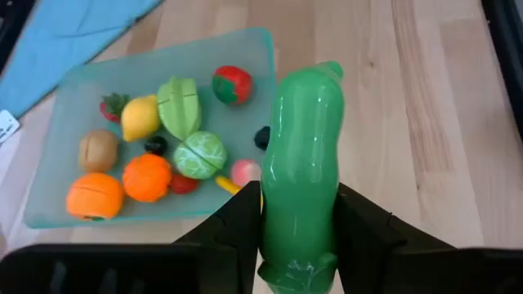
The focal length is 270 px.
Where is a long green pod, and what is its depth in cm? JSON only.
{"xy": [302, 163], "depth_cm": 8.3}
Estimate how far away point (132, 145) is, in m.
0.33
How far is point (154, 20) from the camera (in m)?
0.41
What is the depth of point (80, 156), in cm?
29.2
